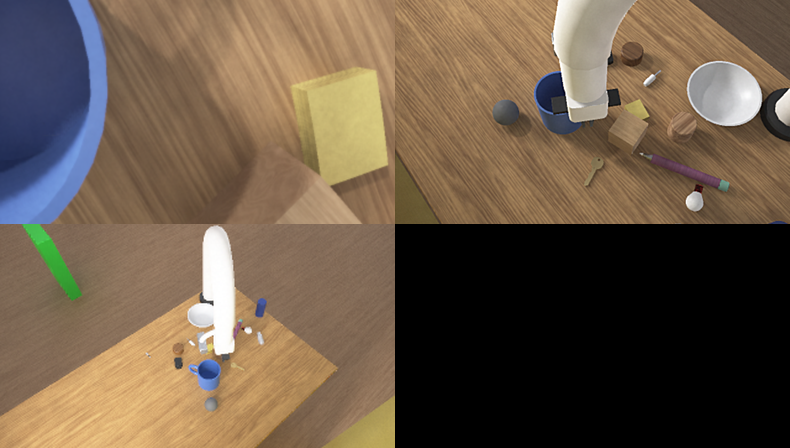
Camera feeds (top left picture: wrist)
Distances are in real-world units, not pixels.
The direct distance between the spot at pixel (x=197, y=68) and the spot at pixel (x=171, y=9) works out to 0.022 m.
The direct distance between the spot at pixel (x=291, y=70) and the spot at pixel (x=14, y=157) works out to 0.103 m.
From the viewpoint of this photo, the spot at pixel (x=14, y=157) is 0.156 m away.
